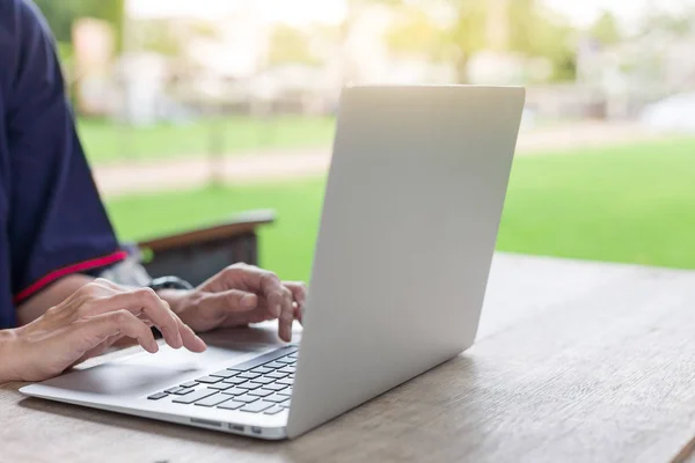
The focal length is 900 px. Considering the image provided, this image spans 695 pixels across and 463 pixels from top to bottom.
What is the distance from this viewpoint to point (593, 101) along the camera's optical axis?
661 cm

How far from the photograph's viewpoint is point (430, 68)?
659 centimetres

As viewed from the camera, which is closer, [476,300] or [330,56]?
[476,300]

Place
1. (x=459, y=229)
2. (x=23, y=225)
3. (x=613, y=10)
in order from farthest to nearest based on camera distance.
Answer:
(x=613, y=10) → (x=23, y=225) → (x=459, y=229)

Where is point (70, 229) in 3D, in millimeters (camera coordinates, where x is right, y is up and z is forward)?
(-386, 2, 1251)

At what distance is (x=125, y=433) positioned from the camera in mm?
693

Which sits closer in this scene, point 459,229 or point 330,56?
point 459,229

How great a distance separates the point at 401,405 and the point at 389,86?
0.28 m

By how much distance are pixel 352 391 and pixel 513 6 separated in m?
5.62

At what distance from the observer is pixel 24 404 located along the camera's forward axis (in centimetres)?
78

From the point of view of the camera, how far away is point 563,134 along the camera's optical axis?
25.6ft

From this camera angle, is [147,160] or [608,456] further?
[147,160]

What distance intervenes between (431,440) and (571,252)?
522cm

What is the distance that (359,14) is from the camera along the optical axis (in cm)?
649

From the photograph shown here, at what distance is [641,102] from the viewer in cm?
612

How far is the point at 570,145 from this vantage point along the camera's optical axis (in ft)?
25.8

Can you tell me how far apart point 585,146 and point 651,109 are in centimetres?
146

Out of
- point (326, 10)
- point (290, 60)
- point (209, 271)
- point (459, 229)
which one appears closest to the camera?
point (459, 229)

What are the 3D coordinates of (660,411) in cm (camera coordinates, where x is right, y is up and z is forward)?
(26, -15, 76)

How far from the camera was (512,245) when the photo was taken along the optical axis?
5594 millimetres

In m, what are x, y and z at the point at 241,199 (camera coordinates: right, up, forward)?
(-0.91, 0.27, 7.71)

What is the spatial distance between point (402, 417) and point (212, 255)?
149cm

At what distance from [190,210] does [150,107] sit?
229cm
